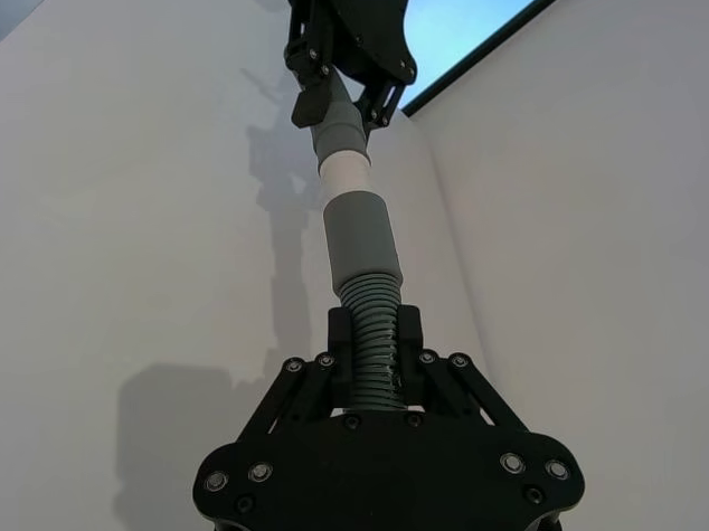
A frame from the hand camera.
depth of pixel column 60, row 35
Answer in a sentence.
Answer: The range from the camera to pixel column 60, row 35 is 0.286 meters.
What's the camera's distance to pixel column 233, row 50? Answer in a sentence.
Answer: Pixel column 233, row 50 has a depth from the camera of 0.435 meters.
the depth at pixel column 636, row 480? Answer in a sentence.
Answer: In camera coordinates, pixel column 636, row 480 has a depth of 0.483 meters.
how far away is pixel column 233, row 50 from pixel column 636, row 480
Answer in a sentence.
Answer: The 3D distance between pixel column 636, row 480 and pixel column 233, row 50 comes to 0.631 meters.
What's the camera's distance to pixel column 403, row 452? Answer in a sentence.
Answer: In camera coordinates, pixel column 403, row 452 has a depth of 0.114 meters.
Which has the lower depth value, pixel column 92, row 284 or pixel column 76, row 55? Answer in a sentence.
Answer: The nearer to the camera, of pixel column 92, row 284 and pixel column 76, row 55, is pixel column 92, row 284.
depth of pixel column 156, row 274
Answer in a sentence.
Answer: The camera's distance to pixel column 156, row 274 comes out to 0.252 meters.
